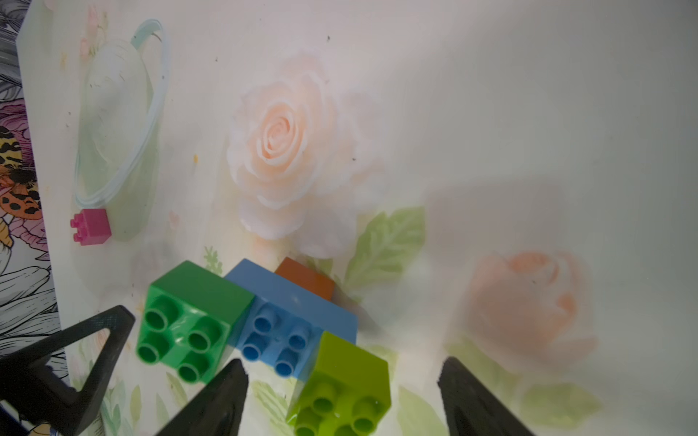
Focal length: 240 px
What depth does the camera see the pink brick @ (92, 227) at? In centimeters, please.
Roughly 27.4 cm
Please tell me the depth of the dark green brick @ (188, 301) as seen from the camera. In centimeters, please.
Roughly 9.1 cm
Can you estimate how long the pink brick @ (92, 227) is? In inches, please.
Roughly 1.5 in
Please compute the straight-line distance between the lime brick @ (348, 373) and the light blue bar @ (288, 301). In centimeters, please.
Roughly 3.9 cm
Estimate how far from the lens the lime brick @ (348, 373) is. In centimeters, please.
Roughly 8.7 cm
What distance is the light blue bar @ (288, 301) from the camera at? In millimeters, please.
Roughly 110 mm
